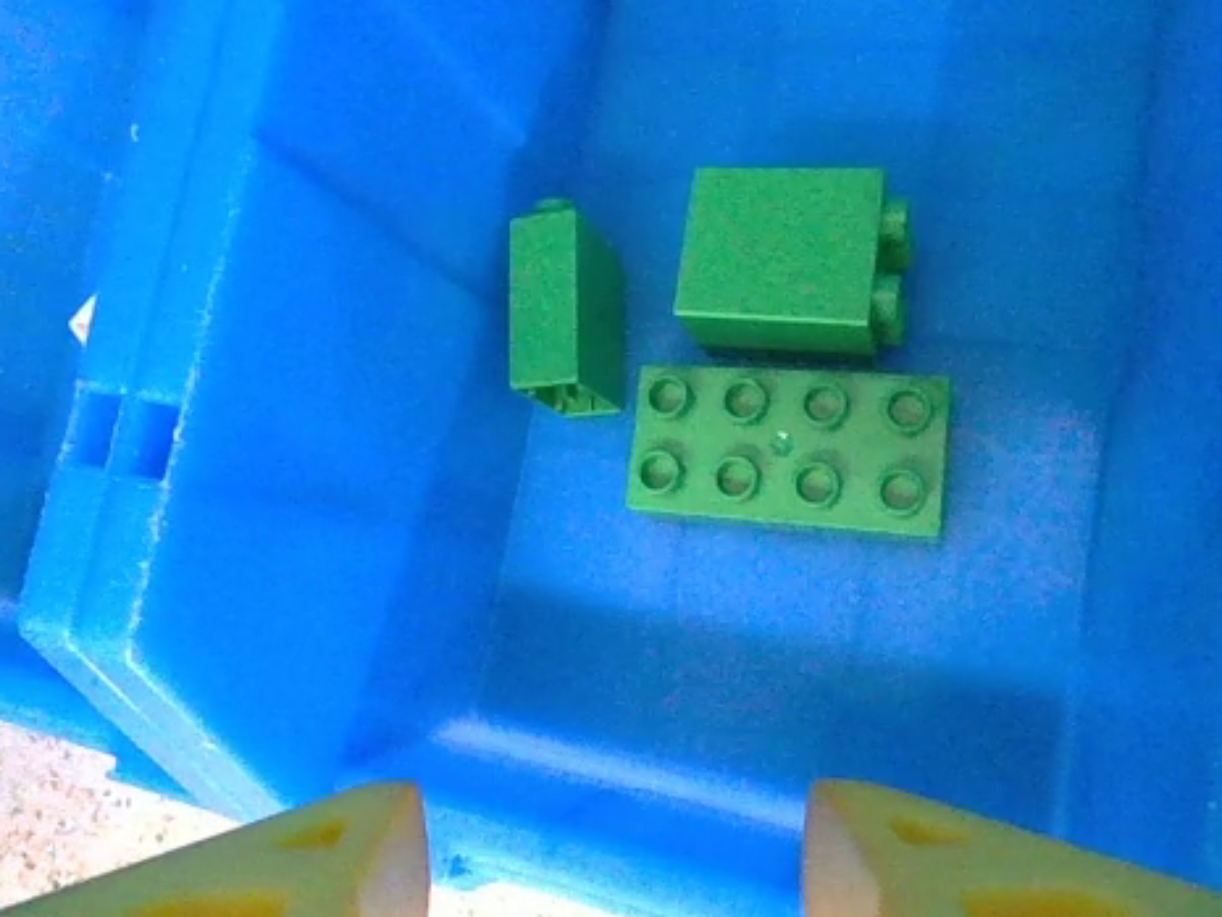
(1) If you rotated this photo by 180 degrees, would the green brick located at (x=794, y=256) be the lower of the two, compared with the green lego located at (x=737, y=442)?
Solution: yes
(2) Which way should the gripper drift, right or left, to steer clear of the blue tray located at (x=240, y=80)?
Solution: right
